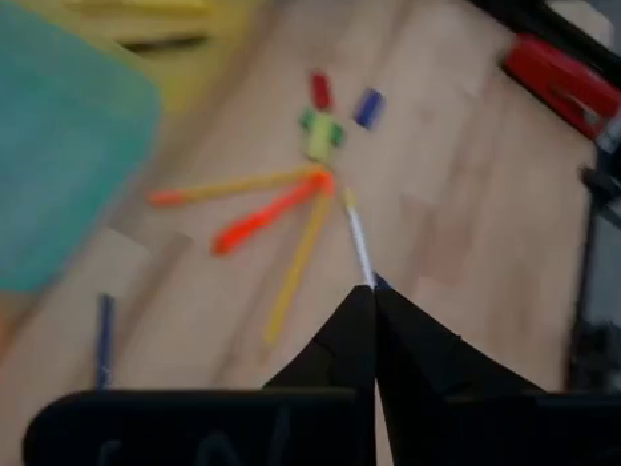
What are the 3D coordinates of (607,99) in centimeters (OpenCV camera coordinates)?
(39.9, -18.0, 55.0)

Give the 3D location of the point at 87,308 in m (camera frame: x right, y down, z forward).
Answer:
(-0.171, 0.058, 0.341)

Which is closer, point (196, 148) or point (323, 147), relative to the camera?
point (196, 148)

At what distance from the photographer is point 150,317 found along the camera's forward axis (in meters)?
0.352

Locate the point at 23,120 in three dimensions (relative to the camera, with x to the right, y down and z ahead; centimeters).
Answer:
(-24.0, -9.4, 37.5)

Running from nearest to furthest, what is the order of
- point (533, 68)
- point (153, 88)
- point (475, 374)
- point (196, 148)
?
point (475, 374), point (153, 88), point (196, 148), point (533, 68)

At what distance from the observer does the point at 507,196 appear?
508mm

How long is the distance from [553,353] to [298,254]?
303mm

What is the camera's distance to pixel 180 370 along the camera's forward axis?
345 millimetres

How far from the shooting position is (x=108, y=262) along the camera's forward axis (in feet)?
1.168

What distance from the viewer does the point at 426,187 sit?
0.476m

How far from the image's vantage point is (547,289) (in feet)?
1.571

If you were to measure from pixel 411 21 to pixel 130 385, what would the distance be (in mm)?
533

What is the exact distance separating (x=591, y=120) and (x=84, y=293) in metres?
0.652

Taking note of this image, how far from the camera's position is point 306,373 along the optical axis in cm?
6.3

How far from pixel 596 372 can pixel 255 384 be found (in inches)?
13.22

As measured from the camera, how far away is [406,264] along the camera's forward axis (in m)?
0.436

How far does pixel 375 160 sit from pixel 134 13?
28.4 centimetres

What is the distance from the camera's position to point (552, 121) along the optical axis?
583mm

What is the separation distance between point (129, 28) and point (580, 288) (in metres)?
0.571

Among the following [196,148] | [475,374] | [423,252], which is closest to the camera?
[475,374]

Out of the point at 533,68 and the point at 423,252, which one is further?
the point at 533,68
